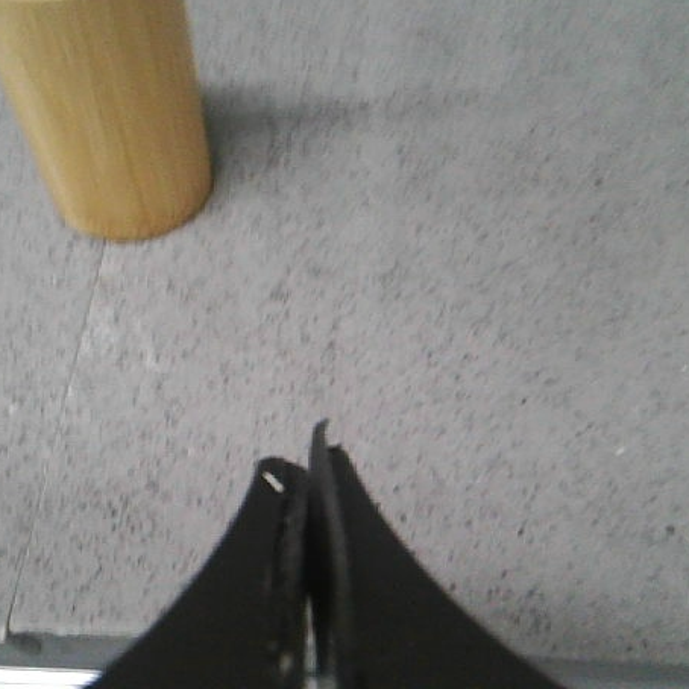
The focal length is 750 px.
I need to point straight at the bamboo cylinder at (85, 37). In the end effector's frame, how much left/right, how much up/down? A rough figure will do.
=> 8 centimetres left, 7 centimetres up
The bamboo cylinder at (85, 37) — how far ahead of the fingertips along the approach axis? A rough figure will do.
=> 18 centimetres
